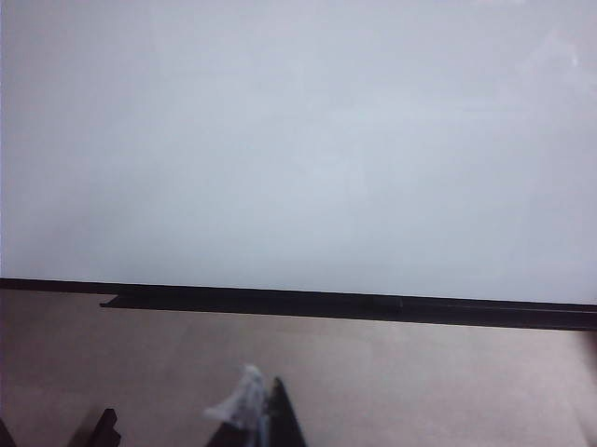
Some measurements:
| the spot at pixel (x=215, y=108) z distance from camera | 38 centimetres |
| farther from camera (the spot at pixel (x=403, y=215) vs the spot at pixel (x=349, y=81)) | the spot at pixel (x=403, y=215) |
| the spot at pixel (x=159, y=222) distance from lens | 46 centimetres |
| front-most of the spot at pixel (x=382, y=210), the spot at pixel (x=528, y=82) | the spot at pixel (x=528, y=82) |
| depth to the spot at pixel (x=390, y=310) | 47 centimetres |
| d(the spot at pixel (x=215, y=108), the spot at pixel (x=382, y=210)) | 18 centimetres |
